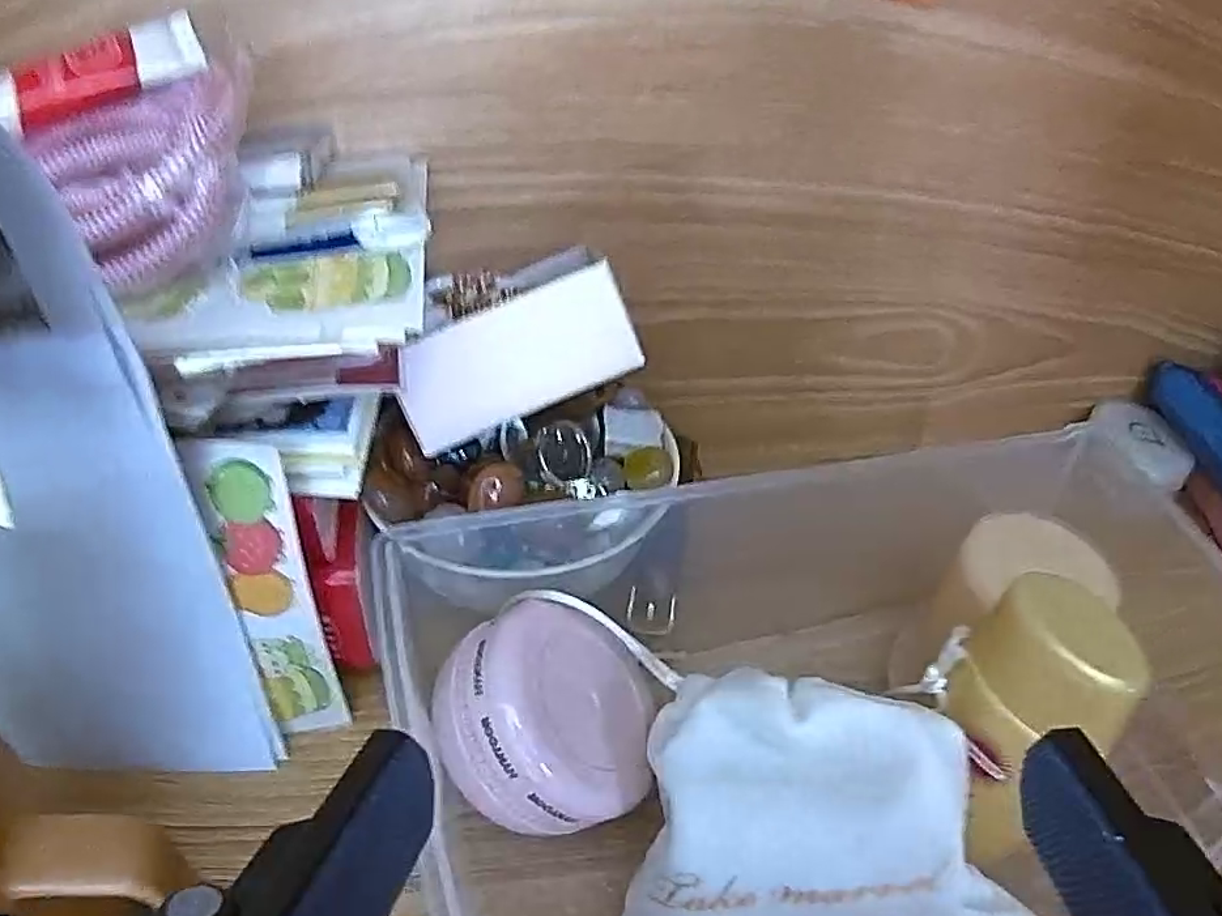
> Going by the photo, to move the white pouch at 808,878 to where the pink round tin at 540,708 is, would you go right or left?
Left
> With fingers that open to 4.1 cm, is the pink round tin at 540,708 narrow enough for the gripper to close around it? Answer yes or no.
No
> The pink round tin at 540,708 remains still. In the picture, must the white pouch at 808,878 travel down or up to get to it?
Up
